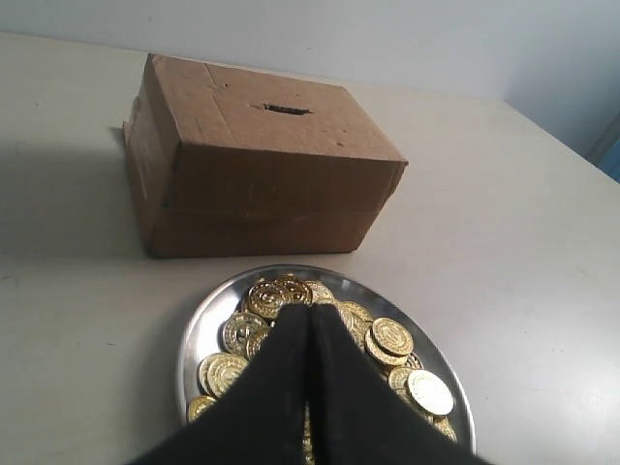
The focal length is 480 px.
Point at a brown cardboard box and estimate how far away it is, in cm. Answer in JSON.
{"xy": [250, 164], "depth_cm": 33.2}
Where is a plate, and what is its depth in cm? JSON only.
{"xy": [199, 343], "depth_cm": 30.4}
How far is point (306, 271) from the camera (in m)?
0.385
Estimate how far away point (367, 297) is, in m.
0.392
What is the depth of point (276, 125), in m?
0.368
